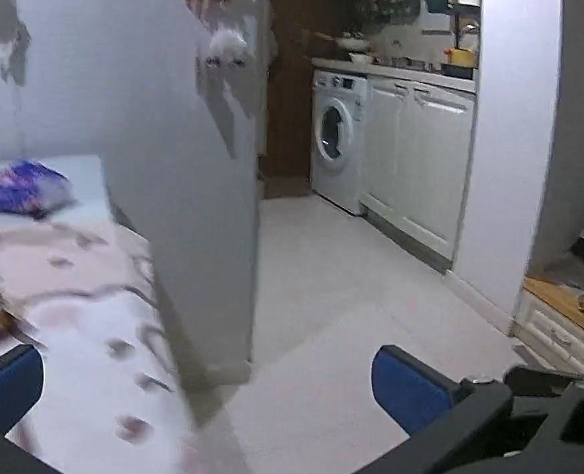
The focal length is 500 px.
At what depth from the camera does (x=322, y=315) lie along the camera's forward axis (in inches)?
75.90

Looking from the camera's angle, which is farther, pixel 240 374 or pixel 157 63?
pixel 240 374

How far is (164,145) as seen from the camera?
1.163 metres

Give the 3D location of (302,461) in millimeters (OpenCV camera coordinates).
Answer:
(45, 589, 1224)

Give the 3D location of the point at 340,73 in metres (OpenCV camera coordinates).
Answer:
(0.314, -0.976, 2.885)

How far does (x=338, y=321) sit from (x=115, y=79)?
1232mm

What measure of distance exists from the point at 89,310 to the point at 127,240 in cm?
18.5

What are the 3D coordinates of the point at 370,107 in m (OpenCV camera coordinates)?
(0.448, -0.712, 2.692)

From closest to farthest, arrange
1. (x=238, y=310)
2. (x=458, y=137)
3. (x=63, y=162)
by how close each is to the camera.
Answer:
1. (x=63, y=162)
2. (x=238, y=310)
3. (x=458, y=137)

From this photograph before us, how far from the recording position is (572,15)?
55.53 inches

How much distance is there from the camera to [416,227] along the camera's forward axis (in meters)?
2.432

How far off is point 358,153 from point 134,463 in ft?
8.788

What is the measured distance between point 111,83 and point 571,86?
1.499 meters

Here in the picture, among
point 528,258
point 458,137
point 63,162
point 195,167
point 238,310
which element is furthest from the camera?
point 458,137

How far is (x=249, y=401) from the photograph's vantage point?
1434 mm

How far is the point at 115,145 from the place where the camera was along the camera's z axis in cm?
111.6

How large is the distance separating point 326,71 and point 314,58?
31.8 centimetres

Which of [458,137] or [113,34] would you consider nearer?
[113,34]

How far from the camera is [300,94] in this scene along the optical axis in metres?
3.408

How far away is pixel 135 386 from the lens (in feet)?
1.170

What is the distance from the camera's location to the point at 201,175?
123.1cm

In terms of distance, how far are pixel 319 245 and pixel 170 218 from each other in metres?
1.409

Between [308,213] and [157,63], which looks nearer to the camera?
[157,63]
